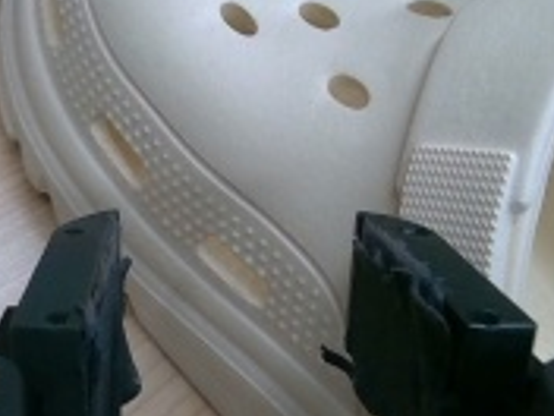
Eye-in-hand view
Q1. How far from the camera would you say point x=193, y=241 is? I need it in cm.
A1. 14.4 cm

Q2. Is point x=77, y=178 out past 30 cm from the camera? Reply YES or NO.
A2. NO

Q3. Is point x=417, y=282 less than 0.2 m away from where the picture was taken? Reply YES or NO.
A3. YES

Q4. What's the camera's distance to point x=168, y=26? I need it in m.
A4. 0.139 m

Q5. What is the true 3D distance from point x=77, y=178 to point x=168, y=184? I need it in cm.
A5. 2.6 cm

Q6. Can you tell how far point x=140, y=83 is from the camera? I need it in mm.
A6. 140 mm

